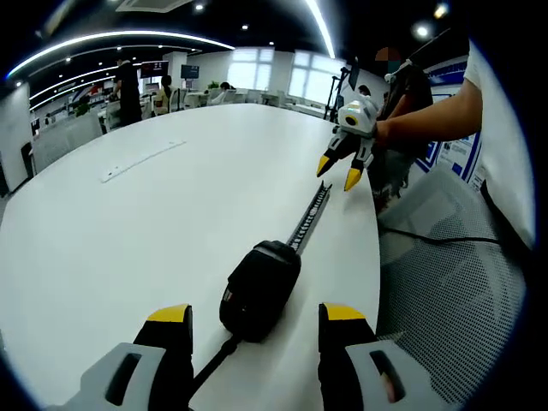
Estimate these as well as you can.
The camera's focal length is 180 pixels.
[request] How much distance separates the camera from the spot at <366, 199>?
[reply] 40.0 cm
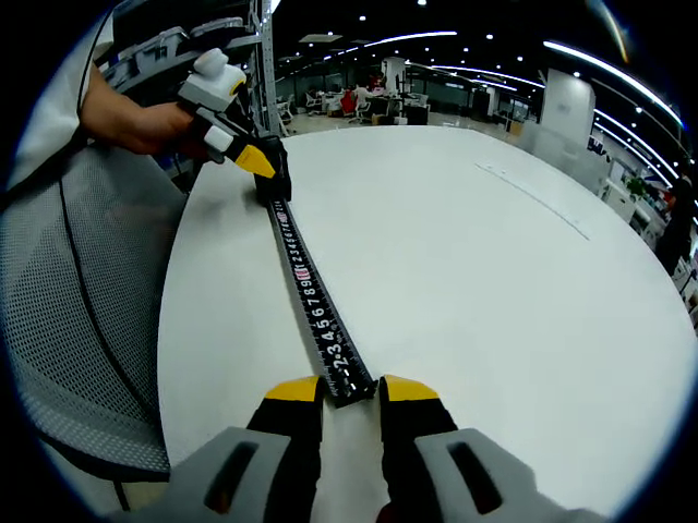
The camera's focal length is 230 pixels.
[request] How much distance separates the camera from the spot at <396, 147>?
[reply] 47.9 cm
